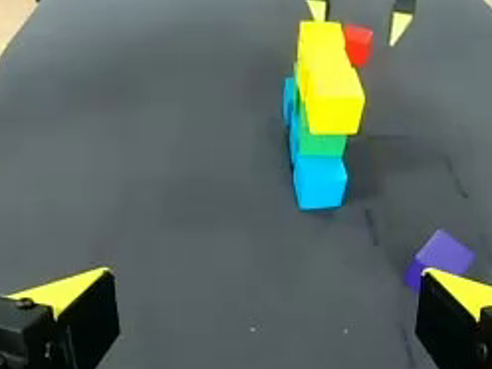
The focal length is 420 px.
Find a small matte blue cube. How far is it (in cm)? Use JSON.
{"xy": [320, 177], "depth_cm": 27.6}
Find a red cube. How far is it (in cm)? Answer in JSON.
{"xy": [356, 34], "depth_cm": 41.9}
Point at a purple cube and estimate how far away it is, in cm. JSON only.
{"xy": [443, 252], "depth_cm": 23.2}
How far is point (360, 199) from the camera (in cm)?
30.0
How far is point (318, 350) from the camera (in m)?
0.216
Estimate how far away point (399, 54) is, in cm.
45.1
